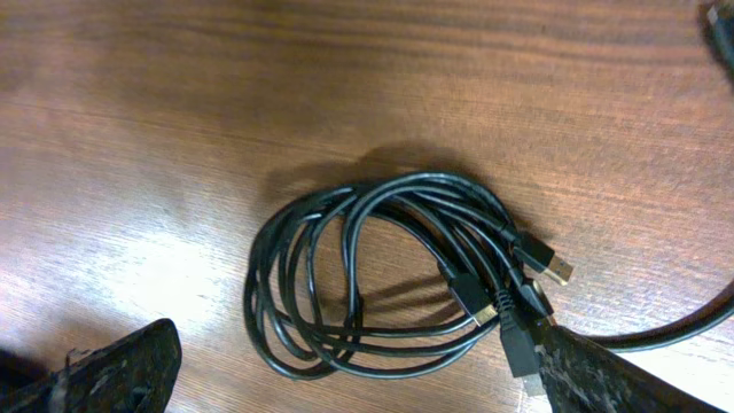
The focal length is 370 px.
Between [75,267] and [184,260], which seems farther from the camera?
[75,267]

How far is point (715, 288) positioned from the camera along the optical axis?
0.627 feet

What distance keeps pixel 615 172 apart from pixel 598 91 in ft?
0.15

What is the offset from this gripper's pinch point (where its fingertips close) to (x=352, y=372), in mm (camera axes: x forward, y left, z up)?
(121, 6, -62)

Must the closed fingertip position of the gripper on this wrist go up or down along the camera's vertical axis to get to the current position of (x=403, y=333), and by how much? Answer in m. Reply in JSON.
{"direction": "down", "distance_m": 0.046}

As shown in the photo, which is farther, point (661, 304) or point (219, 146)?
point (219, 146)

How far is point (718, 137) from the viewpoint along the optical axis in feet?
0.62

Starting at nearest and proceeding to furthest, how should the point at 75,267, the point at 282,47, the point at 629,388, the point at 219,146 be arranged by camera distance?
1. the point at 629,388
2. the point at 282,47
3. the point at 219,146
4. the point at 75,267

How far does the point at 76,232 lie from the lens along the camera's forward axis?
334 mm

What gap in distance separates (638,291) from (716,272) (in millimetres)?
36

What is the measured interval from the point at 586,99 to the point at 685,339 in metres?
0.14

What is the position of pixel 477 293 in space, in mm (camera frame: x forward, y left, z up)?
(202, -62, -47)

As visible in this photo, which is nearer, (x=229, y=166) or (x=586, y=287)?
(x=586, y=287)

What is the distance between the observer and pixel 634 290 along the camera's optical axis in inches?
7.96

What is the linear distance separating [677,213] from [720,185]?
23mm

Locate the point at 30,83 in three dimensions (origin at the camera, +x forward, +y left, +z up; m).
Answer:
(0.343, 0.310, 0.114)

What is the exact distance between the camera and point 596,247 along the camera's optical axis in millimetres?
207

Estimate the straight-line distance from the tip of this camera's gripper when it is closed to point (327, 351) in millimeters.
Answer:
141

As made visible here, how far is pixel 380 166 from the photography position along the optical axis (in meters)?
0.24

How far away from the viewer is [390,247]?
0.24 m

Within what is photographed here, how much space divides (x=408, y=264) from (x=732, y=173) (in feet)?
0.57

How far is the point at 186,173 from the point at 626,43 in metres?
0.30

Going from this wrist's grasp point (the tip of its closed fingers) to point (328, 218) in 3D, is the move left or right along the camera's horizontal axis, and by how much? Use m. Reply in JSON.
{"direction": "left", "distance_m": 0.023}

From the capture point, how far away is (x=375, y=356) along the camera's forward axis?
0.822 feet

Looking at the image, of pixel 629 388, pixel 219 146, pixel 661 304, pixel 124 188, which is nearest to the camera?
pixel 629 388

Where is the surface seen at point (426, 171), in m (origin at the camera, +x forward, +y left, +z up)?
(0.214, -0.036, 0.020)

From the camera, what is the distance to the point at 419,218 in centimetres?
23.3
